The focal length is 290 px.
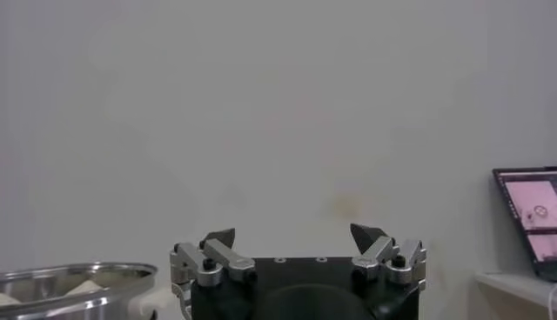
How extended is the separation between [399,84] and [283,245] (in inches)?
20.44

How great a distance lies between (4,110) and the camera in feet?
2.54

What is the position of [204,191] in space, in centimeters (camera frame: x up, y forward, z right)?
(-6.9, 75.0, -20.0)

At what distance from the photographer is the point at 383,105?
0.76 metres

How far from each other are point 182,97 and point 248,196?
12.57 inches

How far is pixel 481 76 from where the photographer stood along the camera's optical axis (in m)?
0.76

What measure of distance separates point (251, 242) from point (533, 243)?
2.105 feet

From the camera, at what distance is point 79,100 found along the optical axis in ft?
2.53

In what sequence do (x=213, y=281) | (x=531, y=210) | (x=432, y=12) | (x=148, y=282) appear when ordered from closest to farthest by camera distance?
(x=213, y=281), (x=148, y=282), (x=531, y=210), (x=432, y=12)

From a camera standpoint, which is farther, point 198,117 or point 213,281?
point 198,117

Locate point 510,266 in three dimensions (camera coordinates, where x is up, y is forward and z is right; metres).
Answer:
(-0.244, 0.685, 0.555)

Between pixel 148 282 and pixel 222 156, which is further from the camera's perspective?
pixel 222 156

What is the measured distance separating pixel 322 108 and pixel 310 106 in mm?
32

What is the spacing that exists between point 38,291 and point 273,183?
510 millimetres

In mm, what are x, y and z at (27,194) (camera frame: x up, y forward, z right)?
(-77, 760, -678)

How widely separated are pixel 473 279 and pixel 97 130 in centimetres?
102.6

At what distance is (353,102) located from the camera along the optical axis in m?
0.76

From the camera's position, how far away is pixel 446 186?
722 millimetres

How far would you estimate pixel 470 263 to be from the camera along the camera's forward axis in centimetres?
69.0

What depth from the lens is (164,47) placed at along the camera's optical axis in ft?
2.55

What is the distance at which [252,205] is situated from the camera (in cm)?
73.7

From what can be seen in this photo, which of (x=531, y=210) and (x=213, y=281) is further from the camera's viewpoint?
(x=531, y=210)

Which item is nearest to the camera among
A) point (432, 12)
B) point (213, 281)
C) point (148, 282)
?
point (213, 281)
